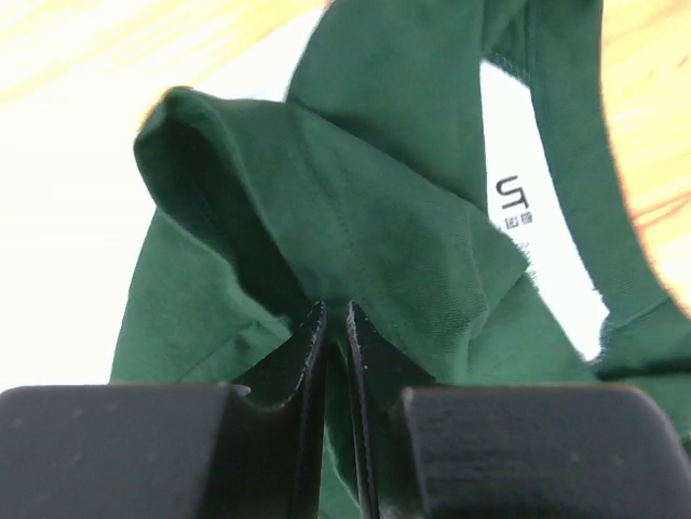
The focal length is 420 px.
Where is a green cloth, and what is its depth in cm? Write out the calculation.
Position in the image: (339, 194)
Endpoints: (141, 171), (627, 215)
Apparent span = sqrt((627 - 141)^2 + (215 - 171)^2) = 488 px
Physical span ≈ 17.7 cm
Depth = focal length * physical span / apparent span = 420 * 17.7 / 488 = 15.2 cm
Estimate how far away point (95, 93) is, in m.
0.167
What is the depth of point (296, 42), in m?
0.154
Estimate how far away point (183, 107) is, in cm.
13.1
